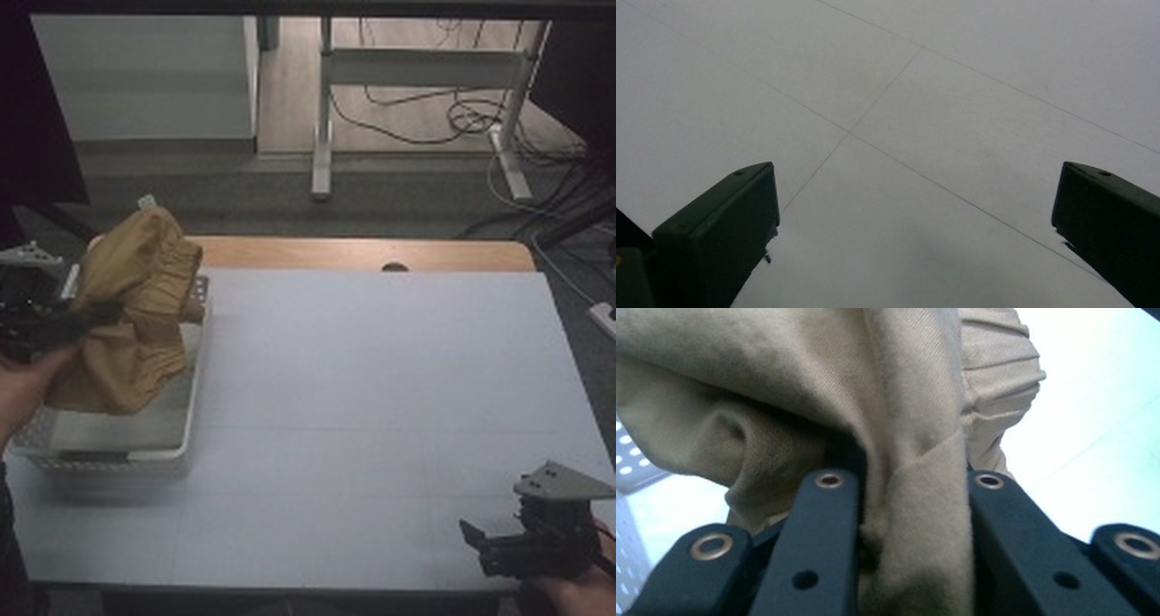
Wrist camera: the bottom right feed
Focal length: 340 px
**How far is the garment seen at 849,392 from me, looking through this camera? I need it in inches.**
About 3.3 in from the camera.

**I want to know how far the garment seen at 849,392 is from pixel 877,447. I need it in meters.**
0.015 m or so.

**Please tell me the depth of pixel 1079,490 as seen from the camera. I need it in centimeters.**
36.0 cm, roughly.

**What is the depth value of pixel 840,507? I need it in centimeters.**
Looks like 7.1 cm.

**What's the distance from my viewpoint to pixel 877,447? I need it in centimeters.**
Its depth is about 8.4 cm.

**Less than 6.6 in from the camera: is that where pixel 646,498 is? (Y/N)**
N

